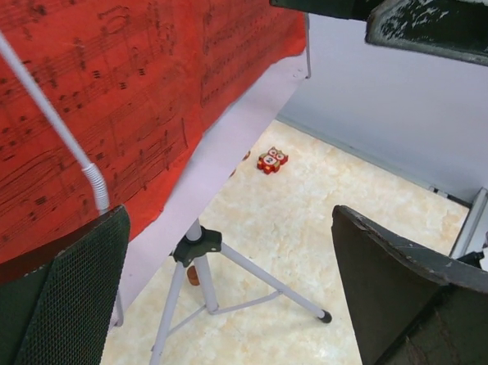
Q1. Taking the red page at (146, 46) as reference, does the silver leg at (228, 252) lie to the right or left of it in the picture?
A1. Right.

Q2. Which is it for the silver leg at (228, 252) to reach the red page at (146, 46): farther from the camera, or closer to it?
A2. Closer.

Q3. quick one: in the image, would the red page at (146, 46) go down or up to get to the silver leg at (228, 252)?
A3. Down.

